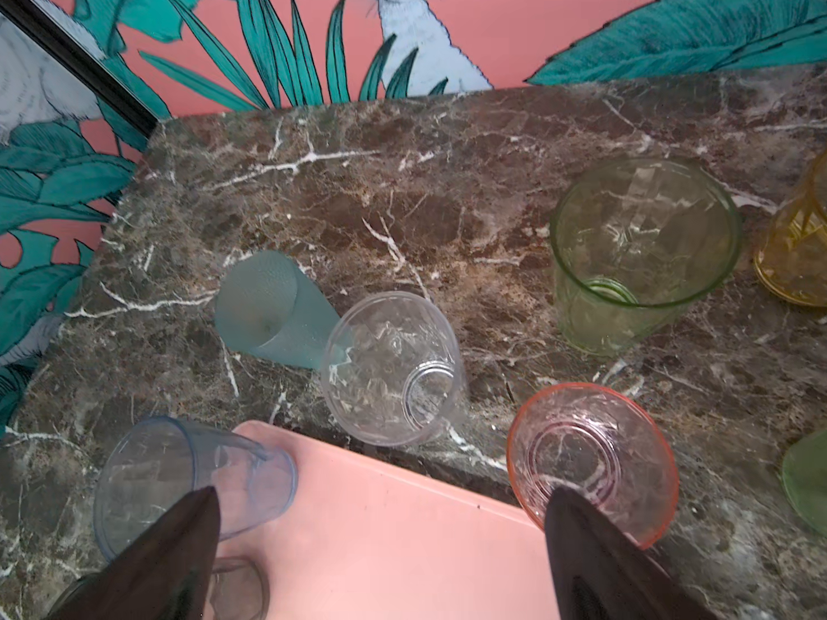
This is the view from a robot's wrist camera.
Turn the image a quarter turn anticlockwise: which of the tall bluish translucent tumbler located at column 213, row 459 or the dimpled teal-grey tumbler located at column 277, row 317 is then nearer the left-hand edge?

the dimpled teal-grey tumbler

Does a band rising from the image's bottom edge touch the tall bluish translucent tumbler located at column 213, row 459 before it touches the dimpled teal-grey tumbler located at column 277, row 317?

yes

